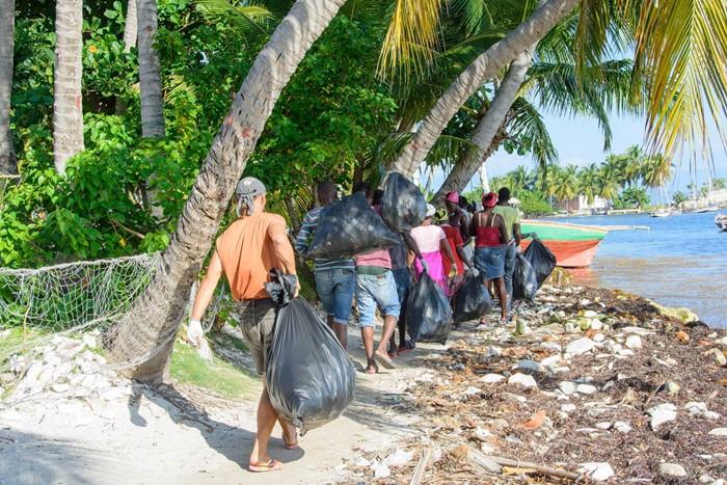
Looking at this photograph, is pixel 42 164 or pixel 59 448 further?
pixel 42 164

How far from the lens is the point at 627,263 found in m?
26.3

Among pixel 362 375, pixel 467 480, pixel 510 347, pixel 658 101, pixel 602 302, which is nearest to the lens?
pixel 467 480

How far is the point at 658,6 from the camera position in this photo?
5.86 m

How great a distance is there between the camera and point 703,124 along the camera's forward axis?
17.4ft

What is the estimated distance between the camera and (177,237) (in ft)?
16.9

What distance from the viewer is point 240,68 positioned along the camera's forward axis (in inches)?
303

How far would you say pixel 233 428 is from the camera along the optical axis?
5270mm

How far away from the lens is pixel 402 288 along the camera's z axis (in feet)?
25.8

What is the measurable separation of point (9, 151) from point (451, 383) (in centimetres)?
453

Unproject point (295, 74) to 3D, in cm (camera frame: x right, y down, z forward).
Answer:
(-69, -171, 799)

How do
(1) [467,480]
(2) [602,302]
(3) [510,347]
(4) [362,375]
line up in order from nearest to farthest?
(1) [467,480] → (4) [362,375] → (3) [510,347] → (2) [602,302]

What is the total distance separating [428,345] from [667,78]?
426 centimetres

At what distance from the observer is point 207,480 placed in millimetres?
4352

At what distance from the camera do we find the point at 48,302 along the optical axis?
19.1 feet

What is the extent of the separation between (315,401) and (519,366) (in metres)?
3.62

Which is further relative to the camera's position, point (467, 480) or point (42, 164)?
point (42, 164)

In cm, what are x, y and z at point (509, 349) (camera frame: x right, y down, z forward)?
(154, 113, 828)

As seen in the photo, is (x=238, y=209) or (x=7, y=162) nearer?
(x=238, y=209)

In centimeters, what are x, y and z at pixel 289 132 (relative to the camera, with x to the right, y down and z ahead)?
(-73, -108, 770)

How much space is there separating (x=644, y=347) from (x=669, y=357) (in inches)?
20.3

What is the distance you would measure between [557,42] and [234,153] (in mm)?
9684

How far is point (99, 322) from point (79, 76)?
212 centimetres
